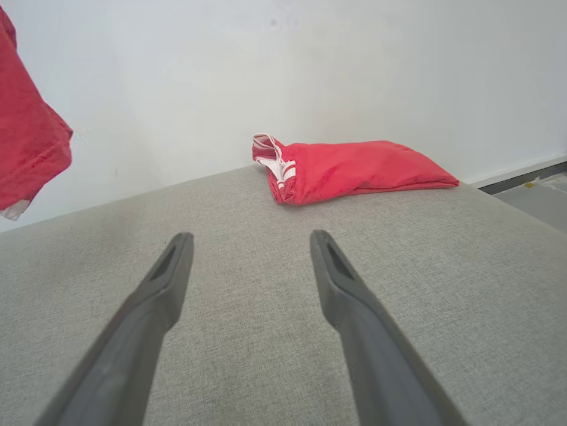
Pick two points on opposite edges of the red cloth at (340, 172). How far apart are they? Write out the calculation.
True size ≈ 22.1 cm
Edge pixels: (268, 169), (456, 179)
Size in the image = √((456 - 268)² + (179 - 169)²) = 188 px
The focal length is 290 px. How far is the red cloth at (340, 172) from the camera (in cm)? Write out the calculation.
Depth = focal length · true size / size in the image = 290 · 22.1 / 188 = 34.1 cm
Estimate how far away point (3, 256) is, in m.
0.336
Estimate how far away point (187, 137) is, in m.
0.595
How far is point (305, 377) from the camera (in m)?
0.176
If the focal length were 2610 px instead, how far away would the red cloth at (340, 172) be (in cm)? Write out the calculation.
Depth = focal length · true size / size in the image = 2610 · 22.1 / 188 = 306.8 cm
